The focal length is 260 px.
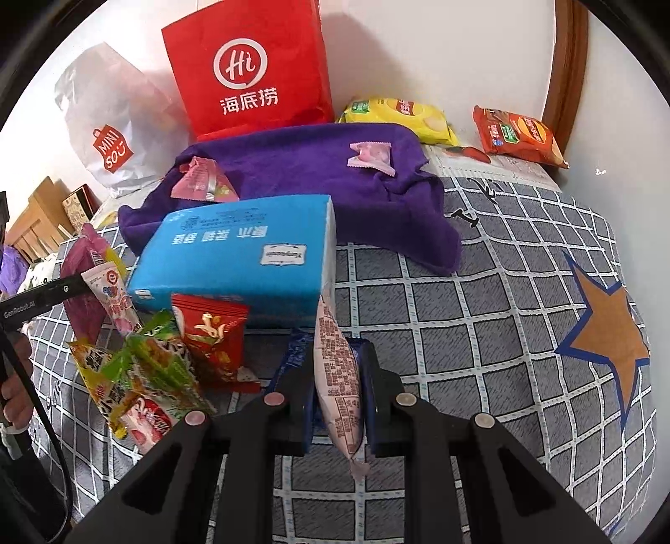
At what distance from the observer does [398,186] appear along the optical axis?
242 mm

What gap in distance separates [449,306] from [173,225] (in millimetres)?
228

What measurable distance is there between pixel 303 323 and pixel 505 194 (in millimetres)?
275

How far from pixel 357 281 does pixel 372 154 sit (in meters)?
0.171

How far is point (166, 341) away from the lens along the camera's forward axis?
0.121 metres

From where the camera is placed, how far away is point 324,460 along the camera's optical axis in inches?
4.99

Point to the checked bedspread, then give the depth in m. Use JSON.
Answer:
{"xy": [482, 334], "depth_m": 0.167}

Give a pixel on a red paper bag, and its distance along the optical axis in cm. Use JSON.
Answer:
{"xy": [251, 70], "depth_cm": 25.1}

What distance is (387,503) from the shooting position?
108 millimetres

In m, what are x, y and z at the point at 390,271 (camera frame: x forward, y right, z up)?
(0.206, 0.041, 0.011)

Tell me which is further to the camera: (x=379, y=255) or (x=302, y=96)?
(x=302, y=96)

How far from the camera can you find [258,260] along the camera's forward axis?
14.7 centimetres

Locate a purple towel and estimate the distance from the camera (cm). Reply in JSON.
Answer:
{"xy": [292, 168], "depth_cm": 30.6}

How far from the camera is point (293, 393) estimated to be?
0.085m

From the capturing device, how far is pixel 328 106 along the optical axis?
31.5cm

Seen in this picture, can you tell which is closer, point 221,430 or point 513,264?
point 221,430

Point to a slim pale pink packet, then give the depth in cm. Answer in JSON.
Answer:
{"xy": [339, 376], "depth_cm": 9.1}

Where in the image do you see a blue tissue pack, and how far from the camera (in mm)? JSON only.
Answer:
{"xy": [239, 251], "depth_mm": 151}

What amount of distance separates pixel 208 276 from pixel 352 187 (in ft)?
0.589

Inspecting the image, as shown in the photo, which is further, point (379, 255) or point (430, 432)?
point (379, 255)

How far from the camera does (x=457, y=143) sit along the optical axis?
320mm

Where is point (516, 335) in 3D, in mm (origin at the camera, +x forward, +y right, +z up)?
(160, 133, -39)
